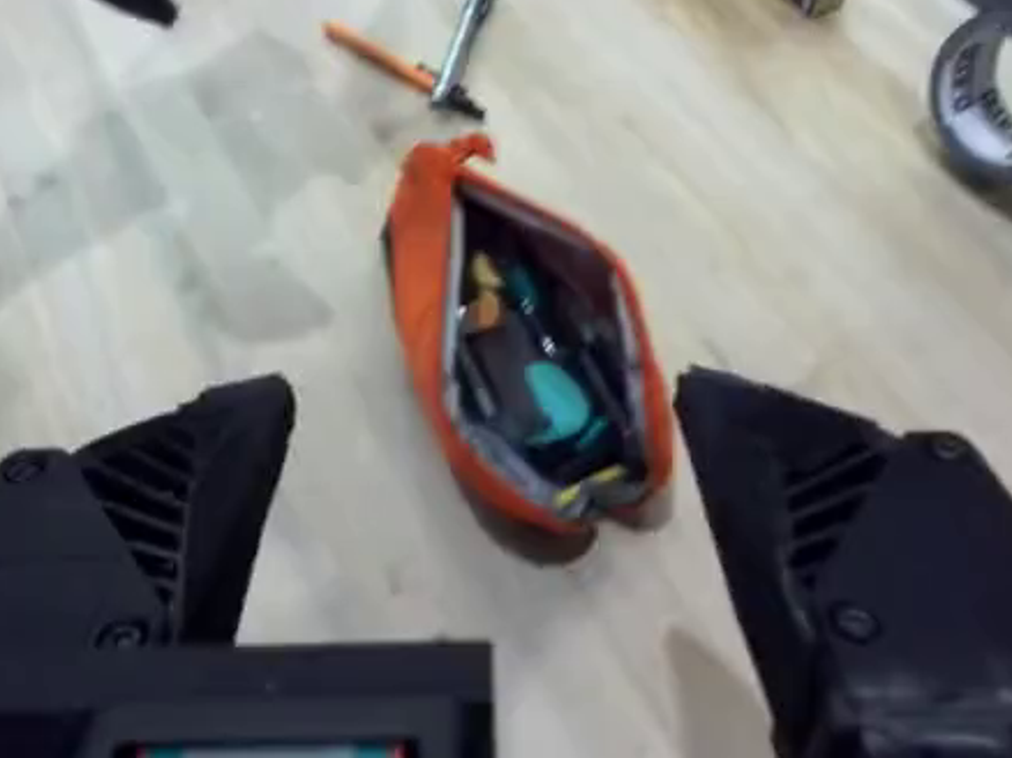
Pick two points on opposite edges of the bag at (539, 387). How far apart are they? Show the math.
Actual size ≈ 20.3 cm
Endpoints: (463, 138), (584, 532)
Size in pixels = √((584 - 463)² + (532 - 138)²) = 412 px
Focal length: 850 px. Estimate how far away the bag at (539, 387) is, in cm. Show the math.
Distance from the camera = focal length × actual size / size in pixels = 850 × 20.3 / 412 = 41.9 cm
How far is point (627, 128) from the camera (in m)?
0.55
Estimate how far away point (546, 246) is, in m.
0.43
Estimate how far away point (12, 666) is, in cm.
10.2
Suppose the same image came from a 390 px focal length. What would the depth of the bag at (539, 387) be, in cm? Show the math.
Distance from the camera = focal length × actual size / size in pixels = 390 × 20.3 / 412 = 19.2 cm
